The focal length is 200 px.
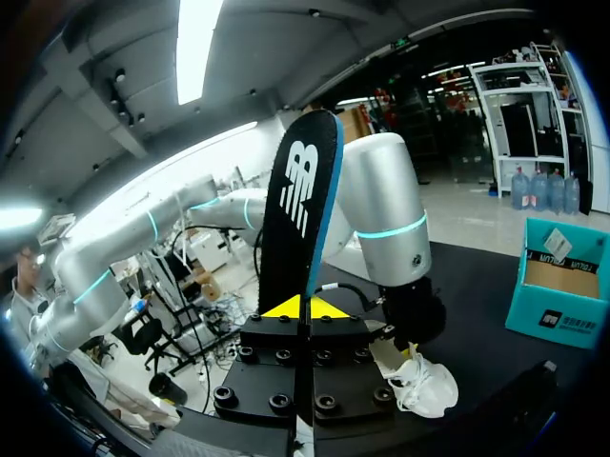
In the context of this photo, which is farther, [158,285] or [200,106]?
[200,106]

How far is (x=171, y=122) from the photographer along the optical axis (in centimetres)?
336.6

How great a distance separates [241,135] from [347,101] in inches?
108.11

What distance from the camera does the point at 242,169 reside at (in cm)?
451.8

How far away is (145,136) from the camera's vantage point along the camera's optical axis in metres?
3.11

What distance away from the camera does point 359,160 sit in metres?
0.21

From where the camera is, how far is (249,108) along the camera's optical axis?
4.36m

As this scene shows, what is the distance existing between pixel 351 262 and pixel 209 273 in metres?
2.78

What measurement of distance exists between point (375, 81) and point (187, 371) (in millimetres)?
5762

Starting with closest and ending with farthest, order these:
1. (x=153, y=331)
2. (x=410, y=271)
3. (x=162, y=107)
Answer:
(x=410, y=271) → (x=153, y=331) → (x=162, y=107)

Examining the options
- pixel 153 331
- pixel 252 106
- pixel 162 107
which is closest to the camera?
pixel 153 331

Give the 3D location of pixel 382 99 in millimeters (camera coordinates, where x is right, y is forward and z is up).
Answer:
(1352, 2906, 2221)

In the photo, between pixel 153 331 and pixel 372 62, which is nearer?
pixel 153 331

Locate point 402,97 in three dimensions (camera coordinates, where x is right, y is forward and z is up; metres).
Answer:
(2.055, 3.336, 2.715)

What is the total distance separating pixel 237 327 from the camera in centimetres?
172.5

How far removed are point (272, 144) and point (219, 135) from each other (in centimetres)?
136.4

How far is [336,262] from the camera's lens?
2.703 feet

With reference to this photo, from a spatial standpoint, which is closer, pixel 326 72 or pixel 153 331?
pixel 153 331

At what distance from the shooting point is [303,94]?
161.06 inches

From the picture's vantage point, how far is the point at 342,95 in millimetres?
4278

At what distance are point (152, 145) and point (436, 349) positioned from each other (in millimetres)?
5341

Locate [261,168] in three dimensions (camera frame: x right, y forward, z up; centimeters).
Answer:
(-109.3, 471.8, 135.3)

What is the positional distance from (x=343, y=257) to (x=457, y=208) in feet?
7.84
